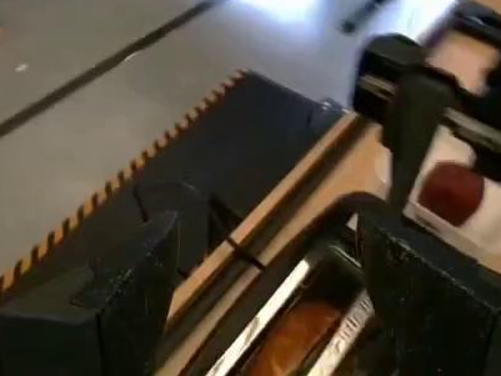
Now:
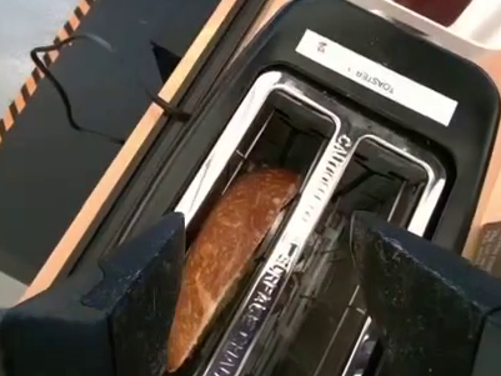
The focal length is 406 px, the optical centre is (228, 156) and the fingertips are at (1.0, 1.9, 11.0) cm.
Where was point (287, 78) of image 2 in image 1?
[338, 241]
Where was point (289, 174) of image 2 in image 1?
[334, 305]
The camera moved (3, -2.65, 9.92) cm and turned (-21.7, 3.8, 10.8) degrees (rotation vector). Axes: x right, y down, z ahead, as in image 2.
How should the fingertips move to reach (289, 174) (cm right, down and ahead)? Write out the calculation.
In image 1: (334, 305)
Lens distortion: small
With the camera's turn undone = (334, 305) rotated by (21.7, -3.8, -10.8) degrees = (311, 127)
Shift in y = 127 - 174 = -47 px
Pixels from centre = 127 - 156 = -29 px
Depth = (focal length · move down - pixels from centre · move ahead) / shift = (406 · (-2.65) - (-29) · 9.92) / (-47) = (-1075.9 - (-287.68)) / (-47) = -788.22 / (-47) = 16.8 cm
Right of the camera = (x - centre x) · depth / focal length = (289 - 228) · 16.8 / 406 = 2.5 cm
Down from the camera = (y - centre y) · depth / focal length = (174 - 156) · 16.8 / 406 = 0.7 cm
Offset = (right, down, depth) - fingertips = (2.5, 0.7, 16.8) - (1.0, 1.9, 11.0) = (1.5, -1.2, 5.8) cm
Would closing now pinch that exact spot? no
